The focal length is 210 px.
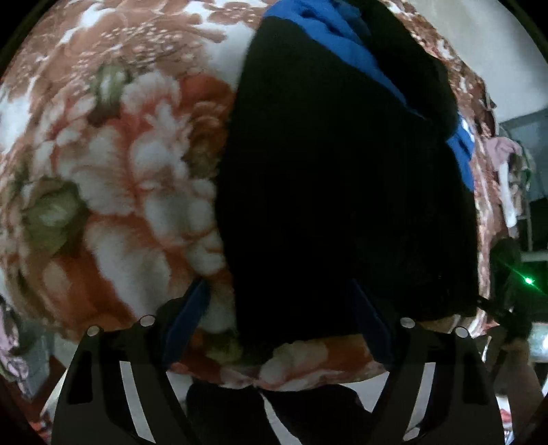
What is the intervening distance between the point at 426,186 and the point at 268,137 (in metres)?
0.191

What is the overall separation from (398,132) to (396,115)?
0.031 metres

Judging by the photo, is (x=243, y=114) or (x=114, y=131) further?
(x=243, y=114)

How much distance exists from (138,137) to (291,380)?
0.185 meters

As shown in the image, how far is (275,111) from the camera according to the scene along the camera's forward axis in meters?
0.134

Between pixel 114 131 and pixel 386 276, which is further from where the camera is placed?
pixel 386 276

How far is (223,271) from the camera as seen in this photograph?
110mm

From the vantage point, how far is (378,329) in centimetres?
7.5

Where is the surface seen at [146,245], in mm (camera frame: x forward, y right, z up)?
(91, -67, -10)

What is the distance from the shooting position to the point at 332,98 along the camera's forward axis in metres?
0.152

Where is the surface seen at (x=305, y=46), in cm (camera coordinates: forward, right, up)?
(15.2, 2.7, 17.8)

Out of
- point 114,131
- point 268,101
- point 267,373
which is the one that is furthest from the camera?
point 268,101

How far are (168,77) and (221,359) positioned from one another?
0.613 feet

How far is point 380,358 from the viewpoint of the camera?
0.222ft

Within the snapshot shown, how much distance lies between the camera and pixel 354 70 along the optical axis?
178mm

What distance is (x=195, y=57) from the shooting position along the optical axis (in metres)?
0.115

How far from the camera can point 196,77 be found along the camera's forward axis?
4.60 inches

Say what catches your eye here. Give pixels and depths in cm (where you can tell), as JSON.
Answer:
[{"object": "floral blanket", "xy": [119, 170], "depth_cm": 8.8}, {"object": "large black garment", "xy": [343, 188], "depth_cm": 14.2}, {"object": "green light", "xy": [529, 281]}, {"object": "blue cloth", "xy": [346, 44]}]
